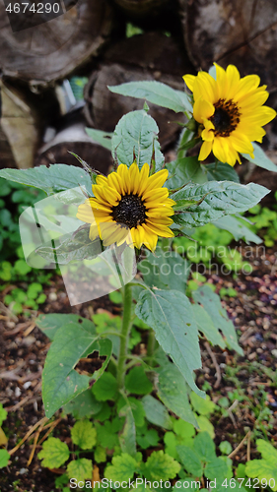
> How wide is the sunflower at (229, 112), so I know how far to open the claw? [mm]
Something like 96 mm.
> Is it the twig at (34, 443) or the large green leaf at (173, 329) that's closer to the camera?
The large green leaf is closer to the camera.
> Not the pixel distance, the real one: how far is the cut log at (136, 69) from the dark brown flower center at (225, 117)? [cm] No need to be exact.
Looks like 35 cm.
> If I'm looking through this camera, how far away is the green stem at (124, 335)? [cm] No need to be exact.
Estimated at 42 cm.
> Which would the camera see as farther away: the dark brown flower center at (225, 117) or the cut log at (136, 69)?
It's the cut log.
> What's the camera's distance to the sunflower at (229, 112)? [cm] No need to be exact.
36 cm from the camera.
